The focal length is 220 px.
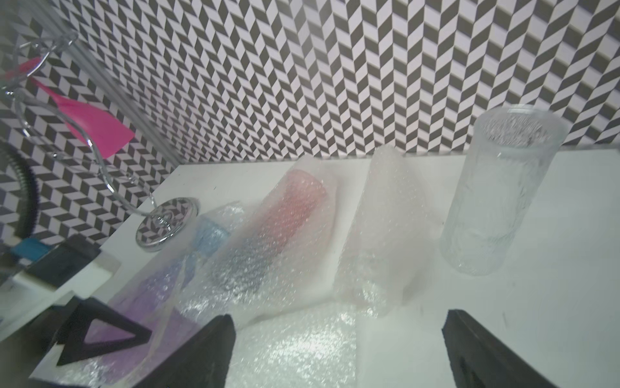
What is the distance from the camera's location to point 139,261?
50.0 cm

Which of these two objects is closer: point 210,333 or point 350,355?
point 210,333

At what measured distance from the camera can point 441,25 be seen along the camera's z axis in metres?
0.353

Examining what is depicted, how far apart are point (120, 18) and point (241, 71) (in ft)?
0.910

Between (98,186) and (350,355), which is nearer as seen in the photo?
(350,355)

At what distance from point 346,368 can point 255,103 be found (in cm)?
53.4

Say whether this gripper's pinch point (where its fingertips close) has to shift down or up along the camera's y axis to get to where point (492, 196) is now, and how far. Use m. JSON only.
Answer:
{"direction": "up", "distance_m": 0.053}

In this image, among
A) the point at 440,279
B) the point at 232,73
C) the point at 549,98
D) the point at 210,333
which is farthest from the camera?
the point at 232,73

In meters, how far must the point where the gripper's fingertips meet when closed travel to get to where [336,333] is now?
0.229

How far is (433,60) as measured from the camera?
1.275ft

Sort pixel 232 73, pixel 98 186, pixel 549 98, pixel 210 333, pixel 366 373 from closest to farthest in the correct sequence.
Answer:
pixel 210 333 < pixel 366 373 < pixel 549 98 < pixel 232 73 < pixel 98 186

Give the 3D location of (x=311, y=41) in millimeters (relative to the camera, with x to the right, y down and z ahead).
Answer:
(-8, -281, 419)

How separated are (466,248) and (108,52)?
2.830 ft

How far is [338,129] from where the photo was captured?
0.533 metres

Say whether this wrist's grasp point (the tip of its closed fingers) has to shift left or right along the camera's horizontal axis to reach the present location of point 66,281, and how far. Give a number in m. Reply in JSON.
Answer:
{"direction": "left", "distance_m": 0.227}

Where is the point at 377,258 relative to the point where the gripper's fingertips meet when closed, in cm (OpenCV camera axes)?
(7.1, 1.7, 17.1)

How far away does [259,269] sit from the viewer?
0.323m

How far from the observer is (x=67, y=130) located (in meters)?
0.513

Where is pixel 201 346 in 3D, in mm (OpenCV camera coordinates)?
(-39, 47, 74)

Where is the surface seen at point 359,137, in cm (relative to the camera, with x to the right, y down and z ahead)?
(10.8, -13.8, 53.2)

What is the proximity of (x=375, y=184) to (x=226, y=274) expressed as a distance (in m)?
0.262

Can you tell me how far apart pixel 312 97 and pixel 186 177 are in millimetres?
492

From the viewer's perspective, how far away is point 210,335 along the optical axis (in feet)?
0.258

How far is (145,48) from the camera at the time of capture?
510 mm

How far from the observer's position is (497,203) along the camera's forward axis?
0.220 meters

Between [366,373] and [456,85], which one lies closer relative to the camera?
[366,373]

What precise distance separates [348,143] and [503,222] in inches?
14.68
